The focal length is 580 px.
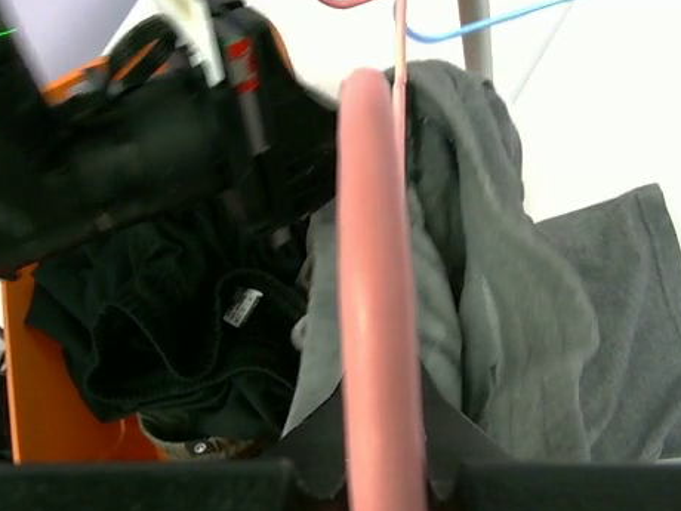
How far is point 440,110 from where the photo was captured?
26.5cm

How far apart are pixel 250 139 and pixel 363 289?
0.195 metres

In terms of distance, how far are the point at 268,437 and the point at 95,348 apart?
0.129m

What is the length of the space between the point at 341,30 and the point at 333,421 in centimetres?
64.4

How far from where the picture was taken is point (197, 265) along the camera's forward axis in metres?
0.405

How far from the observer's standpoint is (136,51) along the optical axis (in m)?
0.265

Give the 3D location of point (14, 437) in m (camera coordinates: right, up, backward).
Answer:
(-0.230, -0.129, -0.423)

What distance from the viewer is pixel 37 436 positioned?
0.437 meters

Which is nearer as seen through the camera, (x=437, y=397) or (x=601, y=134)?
(x=437, y=397)

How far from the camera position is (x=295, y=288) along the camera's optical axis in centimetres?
41.5

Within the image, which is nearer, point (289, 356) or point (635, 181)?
point (289, 356)

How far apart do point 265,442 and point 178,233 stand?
0.156m

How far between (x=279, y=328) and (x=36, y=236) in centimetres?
20.5

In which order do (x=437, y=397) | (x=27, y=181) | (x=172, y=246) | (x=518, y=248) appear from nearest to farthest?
(x=437, y=397)
(x=27, y=181)
(x=518, y=248)
(x=172, y=246)

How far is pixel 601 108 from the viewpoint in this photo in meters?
0.539

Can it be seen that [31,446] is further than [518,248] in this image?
Yes

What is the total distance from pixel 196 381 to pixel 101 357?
0.224 ft

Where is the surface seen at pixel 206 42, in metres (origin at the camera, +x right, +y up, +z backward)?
(-0.048, 0.077, -0.220)

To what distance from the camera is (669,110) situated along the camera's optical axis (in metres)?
0.517

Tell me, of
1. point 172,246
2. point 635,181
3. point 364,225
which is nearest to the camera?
point 364,225

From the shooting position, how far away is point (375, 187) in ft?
0.217

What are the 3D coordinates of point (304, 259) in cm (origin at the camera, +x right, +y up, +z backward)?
(-2.5, -0.4, -42.5)

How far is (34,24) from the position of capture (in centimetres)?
75.0
